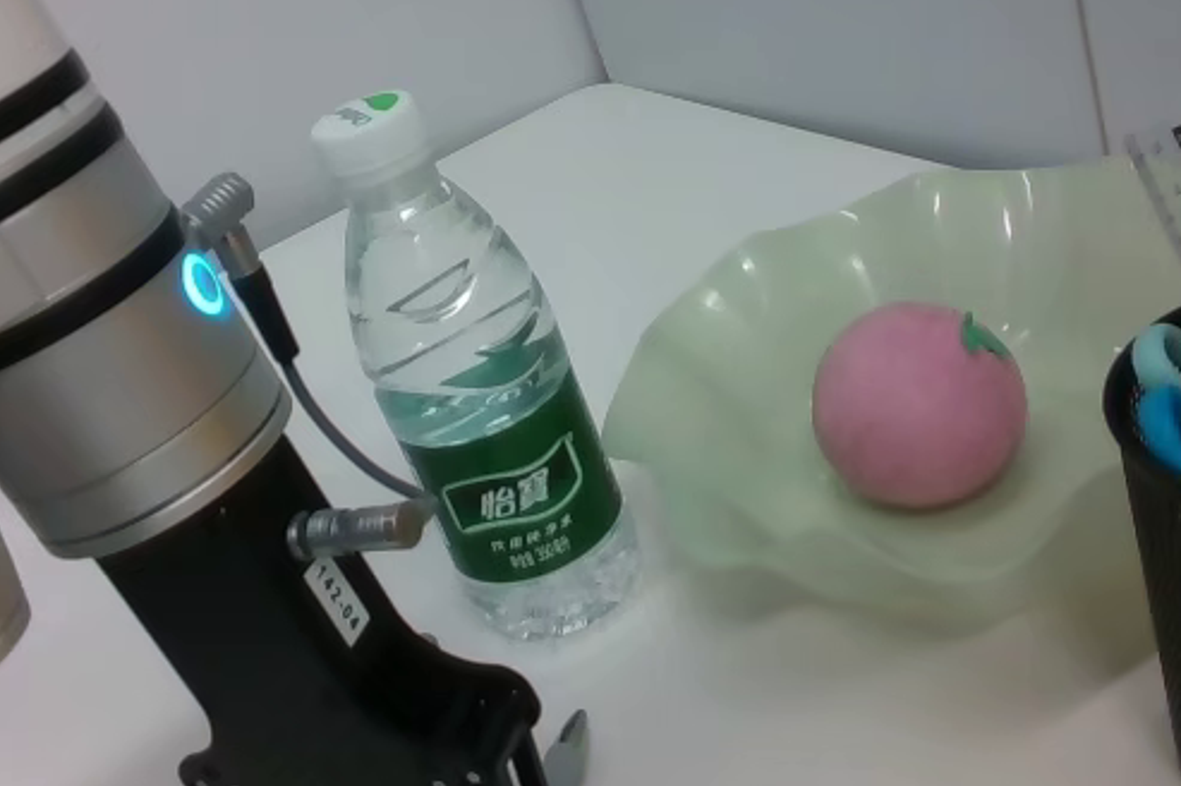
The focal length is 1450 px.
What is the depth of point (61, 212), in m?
0.270
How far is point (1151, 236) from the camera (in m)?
0.476
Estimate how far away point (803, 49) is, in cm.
72.3
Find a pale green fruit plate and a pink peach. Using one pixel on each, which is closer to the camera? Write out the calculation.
Pale green fruit plate: at (758, 451), depth ≈ 48.5 cm
Pink peach: at (918, 406), depth ≈ 42.8 cm
Compare the depths: 42.8 < 48.5
Closer to the camera: pink peach
